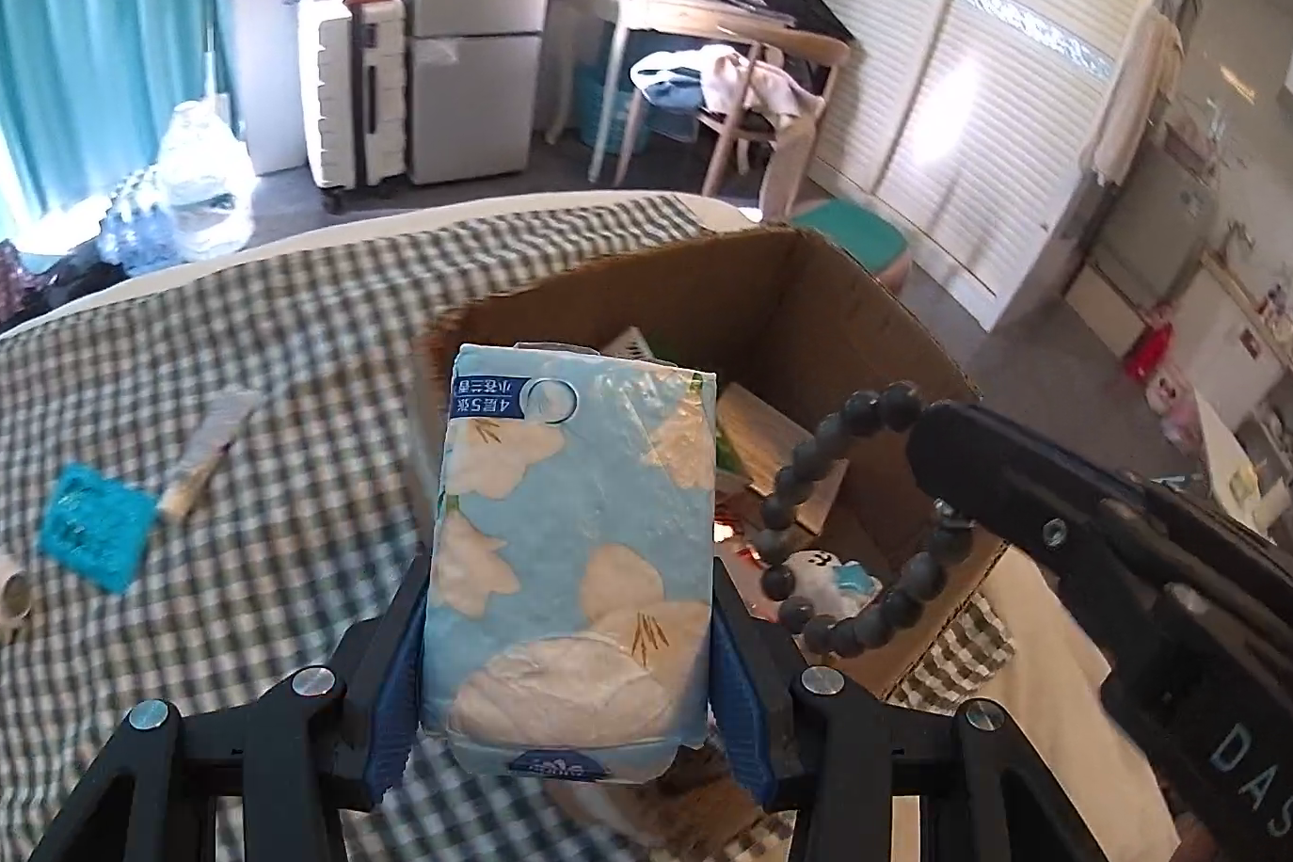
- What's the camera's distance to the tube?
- 0.33 m
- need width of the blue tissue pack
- 0.05 m
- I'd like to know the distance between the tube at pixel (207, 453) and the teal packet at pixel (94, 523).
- 0.10 m
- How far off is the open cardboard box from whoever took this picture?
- 0.37 m
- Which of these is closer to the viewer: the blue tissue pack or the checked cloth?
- The blue tissue pack
